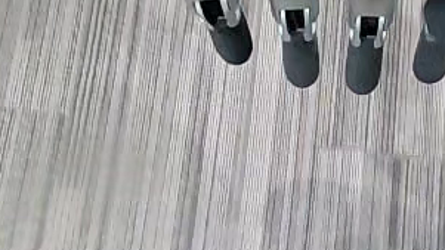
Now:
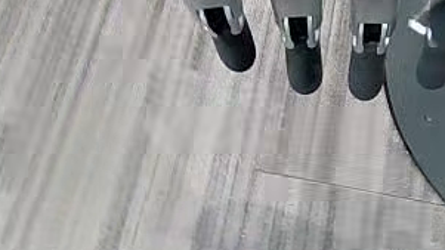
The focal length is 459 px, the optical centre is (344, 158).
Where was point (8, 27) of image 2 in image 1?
[42, 8]
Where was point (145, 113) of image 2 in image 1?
[200, 93]
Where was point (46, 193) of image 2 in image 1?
[113, 185]
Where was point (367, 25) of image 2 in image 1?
on the gripper
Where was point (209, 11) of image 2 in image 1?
on the gripper
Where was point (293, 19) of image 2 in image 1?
on the gripper
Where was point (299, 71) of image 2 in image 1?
on the gripper
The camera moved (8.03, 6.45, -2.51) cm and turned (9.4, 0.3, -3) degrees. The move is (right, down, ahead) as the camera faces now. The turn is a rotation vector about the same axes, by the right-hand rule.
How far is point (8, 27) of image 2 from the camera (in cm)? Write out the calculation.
In image 1: (42, 8)
Lens distortion: small
Without the rotation = (42, 8) rotated by (-9.4, -0.3, 3) degrees = (57, 73)
Shift in x = 57 - 8 = 49 px
Pixels from centre = 57 - 344 = -287 px
Depth = (focal length * move right - pixels from centre * move ahead) / shift = (459 * 8.03 - (-287) * (-2.51)) / 49 = (3685.77 - 720.37) / 49 = 2965.4 / 49 = 60.5 cm
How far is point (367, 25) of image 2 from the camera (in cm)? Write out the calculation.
In image 1: it moves with the camera, so can't triangulate
Estimated depth ~ 14.9 cm
